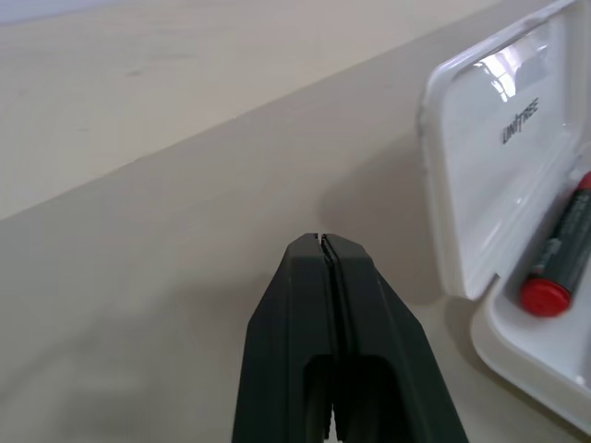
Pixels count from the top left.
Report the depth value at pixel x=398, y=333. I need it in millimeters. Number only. 62
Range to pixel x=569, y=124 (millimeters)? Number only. 213
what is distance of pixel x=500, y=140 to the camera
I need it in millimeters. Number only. 152
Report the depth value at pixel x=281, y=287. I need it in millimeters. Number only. 70
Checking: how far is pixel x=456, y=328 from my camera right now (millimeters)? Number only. 151
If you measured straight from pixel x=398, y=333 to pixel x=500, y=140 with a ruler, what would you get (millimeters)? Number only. 125
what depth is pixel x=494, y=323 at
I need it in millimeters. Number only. 137
